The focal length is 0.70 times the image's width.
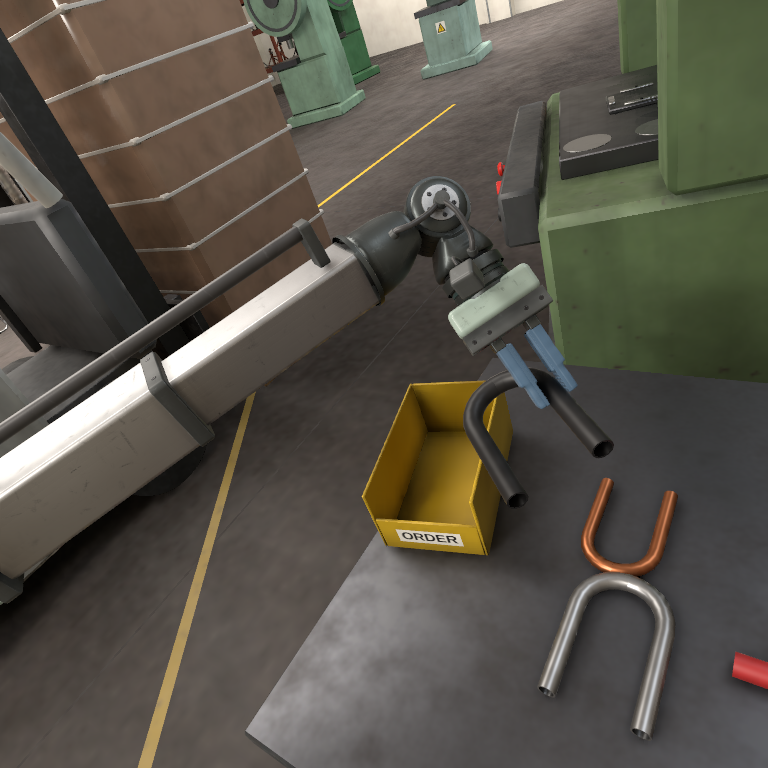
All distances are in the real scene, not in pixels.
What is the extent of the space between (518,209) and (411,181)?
348.5 centimetres

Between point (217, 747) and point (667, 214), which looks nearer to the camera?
point (667, 214)

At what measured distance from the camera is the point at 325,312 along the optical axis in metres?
0.537

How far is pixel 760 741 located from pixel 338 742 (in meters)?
0.377

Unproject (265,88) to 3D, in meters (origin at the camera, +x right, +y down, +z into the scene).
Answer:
(-0.525, -1.309, 2.431)

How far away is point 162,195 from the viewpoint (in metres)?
2.110

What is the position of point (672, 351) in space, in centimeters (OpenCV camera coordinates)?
(67.0, -7.6, 127.5)

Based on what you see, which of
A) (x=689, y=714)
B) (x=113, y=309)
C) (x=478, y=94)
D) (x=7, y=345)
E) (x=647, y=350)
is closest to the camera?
(x=689, y=714)

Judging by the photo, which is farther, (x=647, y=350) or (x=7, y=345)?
(x=7, y=345)

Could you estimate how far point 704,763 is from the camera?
0.454 m

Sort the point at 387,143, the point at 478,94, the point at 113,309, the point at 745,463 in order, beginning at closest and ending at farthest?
the point at 745,463, the point at 113,309, the point at 387,143, the point at 478,94

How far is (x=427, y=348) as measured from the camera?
247.9cm

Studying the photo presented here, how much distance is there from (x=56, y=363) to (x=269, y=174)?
4.113 feet

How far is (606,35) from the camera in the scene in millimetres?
6949

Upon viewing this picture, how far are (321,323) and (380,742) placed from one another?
0.417m

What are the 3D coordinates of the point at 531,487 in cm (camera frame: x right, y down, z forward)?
(19.7, 13.8, 73.3)

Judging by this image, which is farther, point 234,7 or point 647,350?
point 234,7

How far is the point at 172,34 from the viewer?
2058 millimetres

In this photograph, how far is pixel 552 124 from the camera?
5.560 ft

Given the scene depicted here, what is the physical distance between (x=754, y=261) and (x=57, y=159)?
211.5 cm

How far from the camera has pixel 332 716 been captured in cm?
57.5

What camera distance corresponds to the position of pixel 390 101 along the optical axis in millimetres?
7927

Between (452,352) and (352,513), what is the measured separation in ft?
2.951
